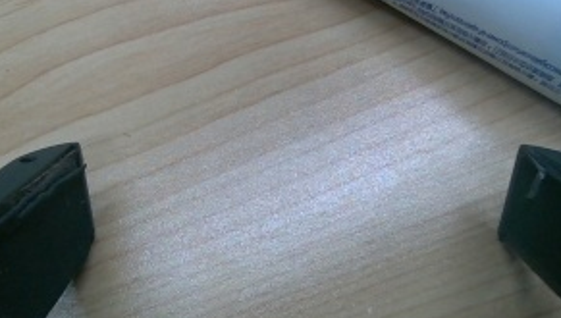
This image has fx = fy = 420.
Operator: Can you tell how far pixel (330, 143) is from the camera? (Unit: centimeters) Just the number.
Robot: 10.8
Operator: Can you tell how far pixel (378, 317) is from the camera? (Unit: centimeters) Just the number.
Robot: 9.2
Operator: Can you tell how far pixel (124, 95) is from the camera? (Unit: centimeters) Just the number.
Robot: 11.1
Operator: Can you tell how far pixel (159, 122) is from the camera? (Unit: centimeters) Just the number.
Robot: 10.8
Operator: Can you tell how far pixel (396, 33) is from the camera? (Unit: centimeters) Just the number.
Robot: 12.3
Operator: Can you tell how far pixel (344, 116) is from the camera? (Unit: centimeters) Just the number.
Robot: 11.1
